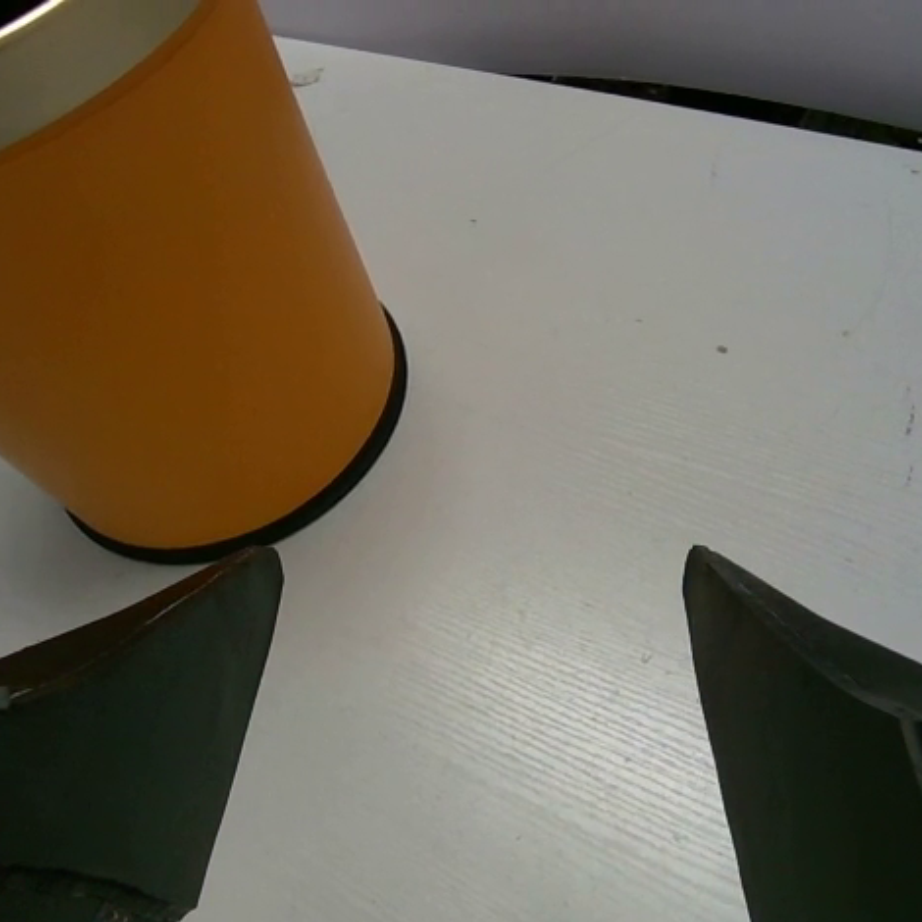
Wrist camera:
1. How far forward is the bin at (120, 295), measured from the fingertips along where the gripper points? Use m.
0.154 m
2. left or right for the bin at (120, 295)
left
